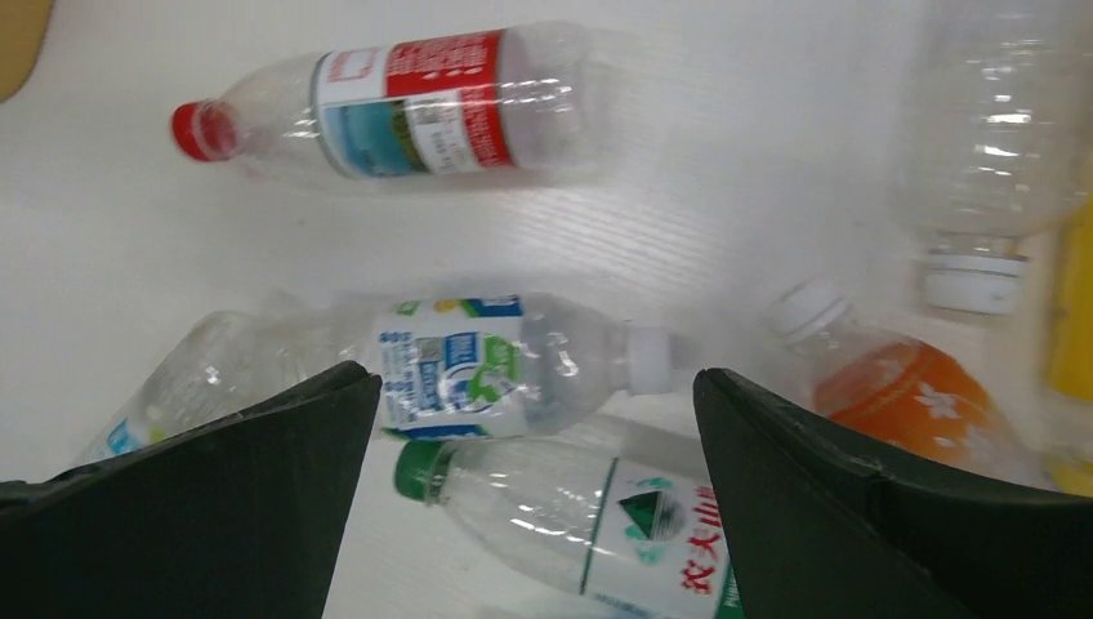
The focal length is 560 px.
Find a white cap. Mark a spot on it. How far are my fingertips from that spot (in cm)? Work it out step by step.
Where the fingertips would meet: at (532, 375), depth ≈ 14.9 cm
White cap: at (973, 283), depth ≈ 21.0 cm
Ahead = object depth − fingertip depth = 21.0 − 14.9 = 6.1 cm
Right of the fingertips ≈ 16.8 cm
Down from the fingertips ≈ -2.7 cm
Distance = √(ahead² + right² + down²) = √(6.1² + 16.8² + (-2.7)²) = 18.1 cm
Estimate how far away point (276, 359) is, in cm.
27.8
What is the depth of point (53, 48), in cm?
37.1
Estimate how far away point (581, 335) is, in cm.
24.1
